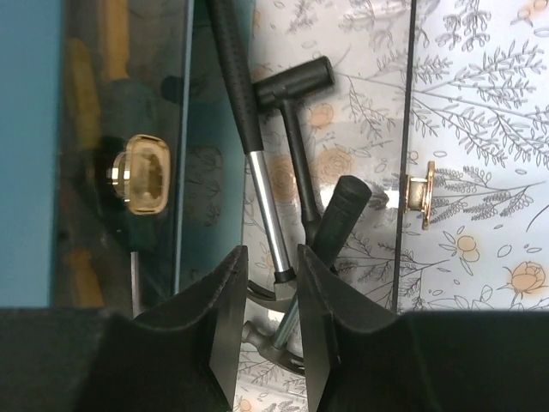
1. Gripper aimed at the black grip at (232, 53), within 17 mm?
No
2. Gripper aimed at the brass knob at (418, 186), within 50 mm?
No
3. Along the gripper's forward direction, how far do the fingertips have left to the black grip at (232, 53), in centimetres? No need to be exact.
15 cm
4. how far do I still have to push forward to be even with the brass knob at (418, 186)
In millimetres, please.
54 mm
